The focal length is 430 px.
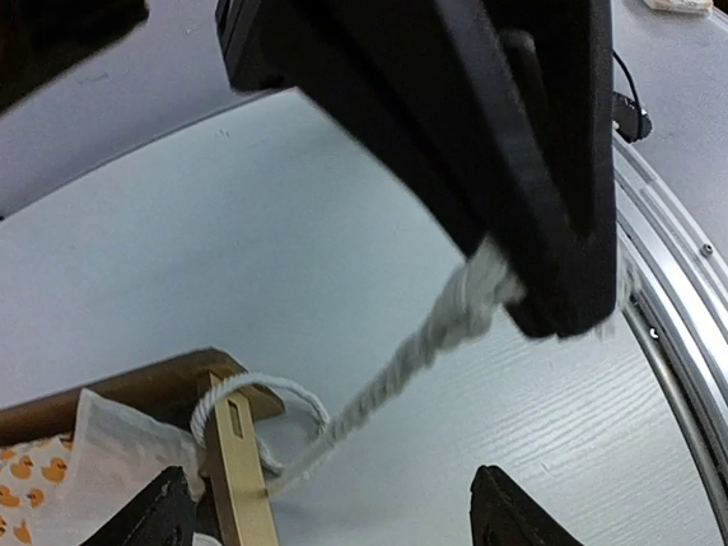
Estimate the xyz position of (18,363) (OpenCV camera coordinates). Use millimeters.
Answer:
(-383, 103, 368)

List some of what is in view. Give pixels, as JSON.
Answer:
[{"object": "white rope", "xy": [386, 371]}]

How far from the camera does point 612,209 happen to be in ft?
0.231

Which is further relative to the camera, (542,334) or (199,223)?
(199,223)

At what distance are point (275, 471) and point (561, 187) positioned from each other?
0.276 meters

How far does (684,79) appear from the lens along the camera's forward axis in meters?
0.426

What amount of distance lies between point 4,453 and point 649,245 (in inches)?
20.10

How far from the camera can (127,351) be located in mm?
355

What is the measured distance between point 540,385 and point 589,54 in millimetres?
265

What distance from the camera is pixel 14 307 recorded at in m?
0.412

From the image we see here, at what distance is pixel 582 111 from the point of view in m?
0.071

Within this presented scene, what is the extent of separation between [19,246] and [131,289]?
0.261 m

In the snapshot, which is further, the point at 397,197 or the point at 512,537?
the point at 397,197

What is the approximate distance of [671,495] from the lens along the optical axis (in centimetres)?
22.6

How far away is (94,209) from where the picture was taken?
0.471m

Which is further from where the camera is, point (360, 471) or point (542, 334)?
point (360, 471)

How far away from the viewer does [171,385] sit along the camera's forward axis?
0.220 metres

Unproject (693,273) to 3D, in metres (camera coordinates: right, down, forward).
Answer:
(0.280, 0.001, 0.296)
